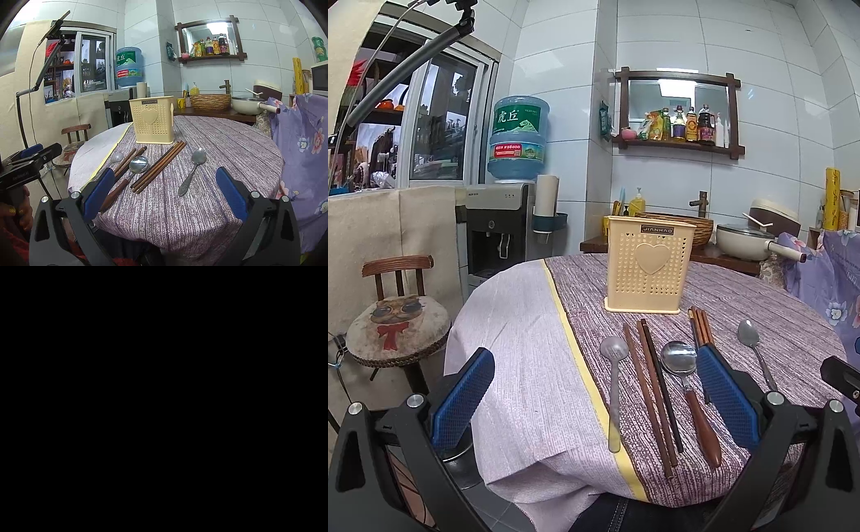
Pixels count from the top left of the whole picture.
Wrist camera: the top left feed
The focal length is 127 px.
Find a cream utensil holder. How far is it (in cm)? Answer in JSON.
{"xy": [153, 123], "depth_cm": 40.5}
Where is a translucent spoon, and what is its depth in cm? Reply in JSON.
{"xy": [116, 158], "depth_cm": 31.8}
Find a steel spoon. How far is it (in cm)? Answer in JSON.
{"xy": [193, 170], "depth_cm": 26.1}
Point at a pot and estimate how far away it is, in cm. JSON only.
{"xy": [249, 104], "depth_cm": 71.4}
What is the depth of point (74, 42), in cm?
78.6
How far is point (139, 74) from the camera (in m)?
1.081
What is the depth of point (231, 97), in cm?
87.7
